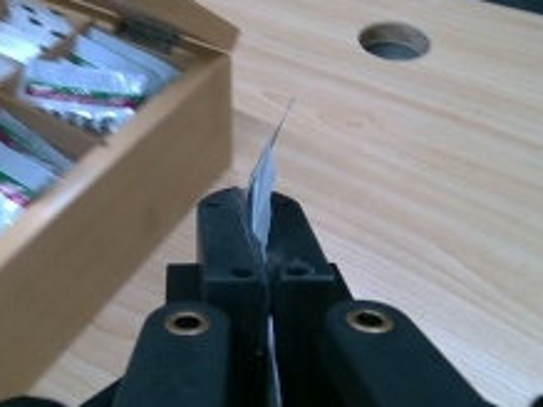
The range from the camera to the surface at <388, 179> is 31.1 cm.
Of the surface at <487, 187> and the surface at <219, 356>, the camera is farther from the surface at <487, 187>.
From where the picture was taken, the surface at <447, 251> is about 28.0 cm away.
